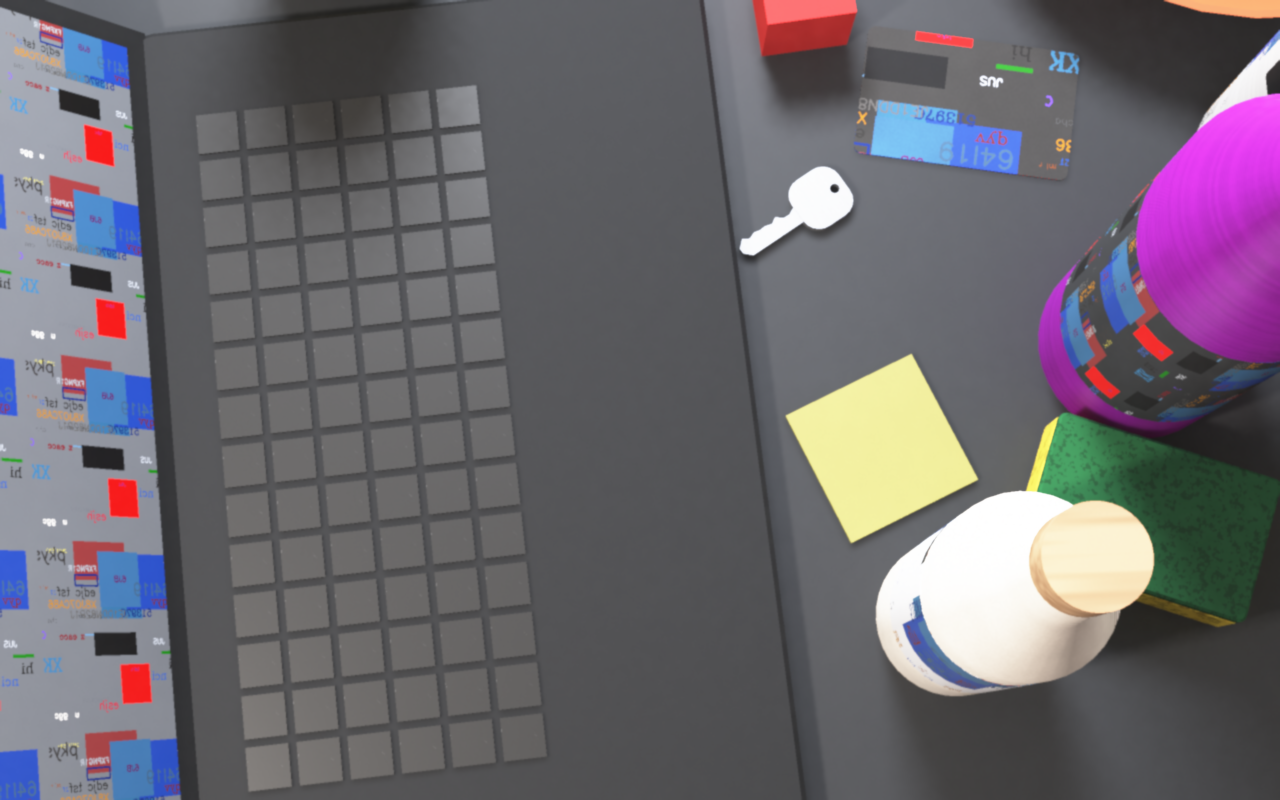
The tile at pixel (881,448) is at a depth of 75.5 cm.
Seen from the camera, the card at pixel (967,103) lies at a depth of 78.2 cm.
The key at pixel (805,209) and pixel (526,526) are 16.8 cm apart.
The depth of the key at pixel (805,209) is 77.0 cm.
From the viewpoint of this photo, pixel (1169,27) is 78.9 cm away.
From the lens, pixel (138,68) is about 76.7 cm away.
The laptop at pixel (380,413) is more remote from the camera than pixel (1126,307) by 10.5 cm.
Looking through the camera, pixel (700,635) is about 73.2 cm away.
